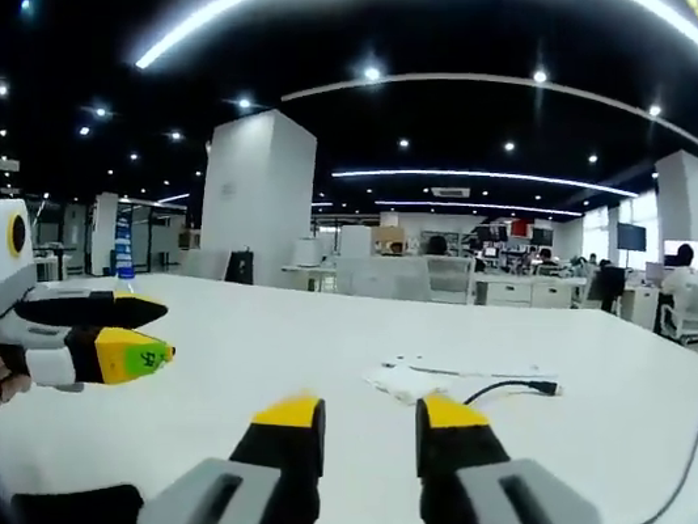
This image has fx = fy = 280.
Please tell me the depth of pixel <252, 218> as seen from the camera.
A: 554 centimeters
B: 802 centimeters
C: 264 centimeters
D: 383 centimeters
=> C
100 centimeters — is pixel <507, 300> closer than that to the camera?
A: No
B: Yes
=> A
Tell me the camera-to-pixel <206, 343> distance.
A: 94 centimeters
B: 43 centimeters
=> B
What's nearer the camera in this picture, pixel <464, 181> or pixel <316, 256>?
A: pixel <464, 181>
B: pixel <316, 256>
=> B
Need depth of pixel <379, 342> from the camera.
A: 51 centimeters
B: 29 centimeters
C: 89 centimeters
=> A
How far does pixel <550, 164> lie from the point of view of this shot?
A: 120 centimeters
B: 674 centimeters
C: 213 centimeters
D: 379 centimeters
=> D
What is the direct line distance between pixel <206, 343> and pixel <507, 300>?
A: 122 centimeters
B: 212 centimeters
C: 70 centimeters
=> B
